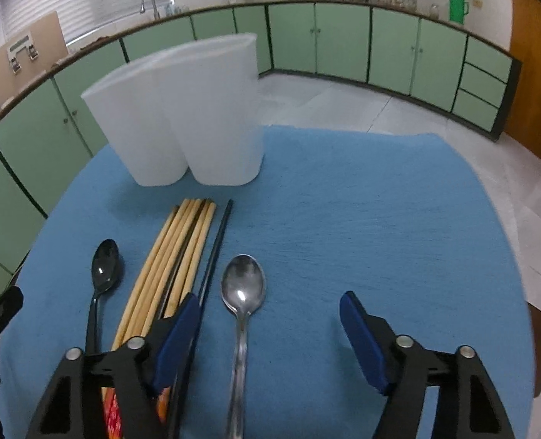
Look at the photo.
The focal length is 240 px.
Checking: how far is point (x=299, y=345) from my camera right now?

123 millimetres, roughly.

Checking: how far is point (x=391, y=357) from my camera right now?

It's roughly 64 millimetres from the lens.

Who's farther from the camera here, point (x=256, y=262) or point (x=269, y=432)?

Point (x=256, y=262) is more distant.

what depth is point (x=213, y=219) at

About 191 millimetres from the camera.

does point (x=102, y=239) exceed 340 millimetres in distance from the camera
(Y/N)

N

